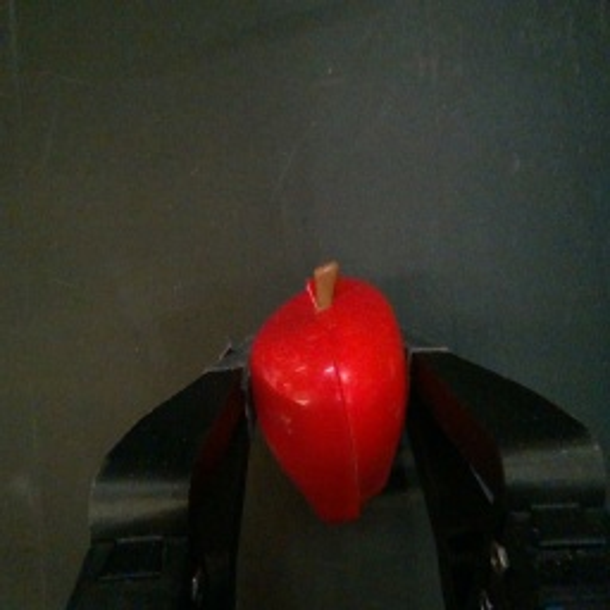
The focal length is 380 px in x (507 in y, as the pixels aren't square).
Tell me how far into the scene point (489, 353) sits, measured from the camera.
Answer:
roughly 0.17 m
Which is nearest the camera out of point (77, 110) and point (399, 175)?
Answer:
point (399, 175)
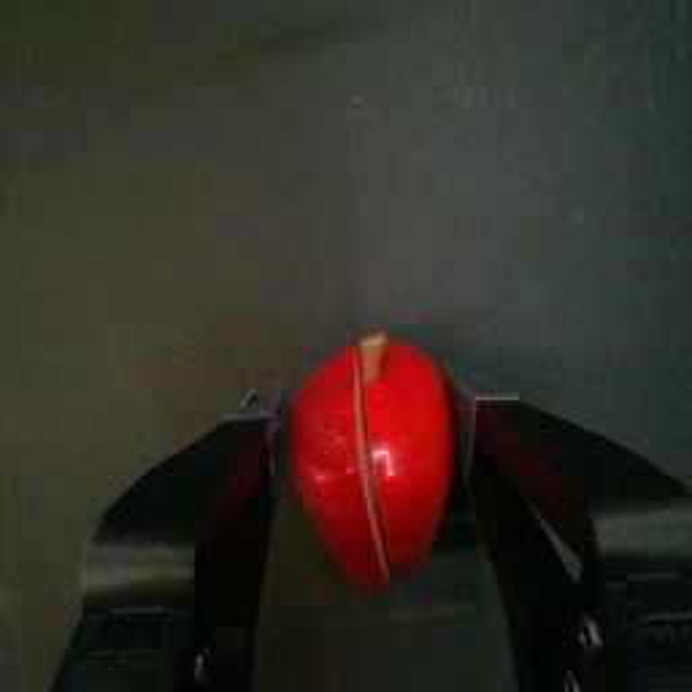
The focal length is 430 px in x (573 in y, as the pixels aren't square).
Tell me how far into the scene point (490, 128) sits, measured from the camera.
Answer:
roughly 0.17 m
Which is nearest the camera out of point (441, 325) and point (20, 263)?
Answer:
point (441, 325)
